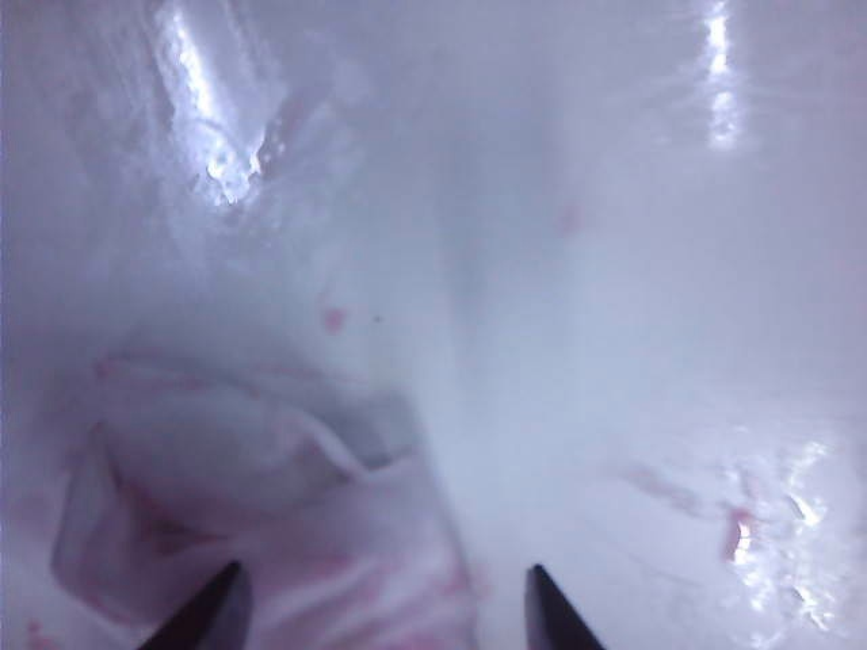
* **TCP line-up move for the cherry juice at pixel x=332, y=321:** Left: 1.7 centimetres and up: 1.2 centimetres
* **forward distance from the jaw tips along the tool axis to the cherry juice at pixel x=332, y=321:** 6.0 centimetres
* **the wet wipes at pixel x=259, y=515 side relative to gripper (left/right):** Left
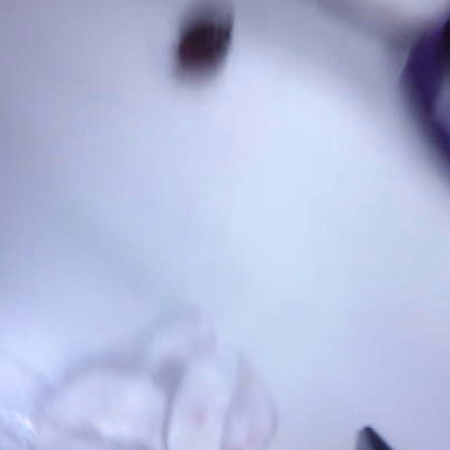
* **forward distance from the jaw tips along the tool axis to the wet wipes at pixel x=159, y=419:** 7.6 centimetres
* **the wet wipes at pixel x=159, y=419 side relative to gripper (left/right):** Left
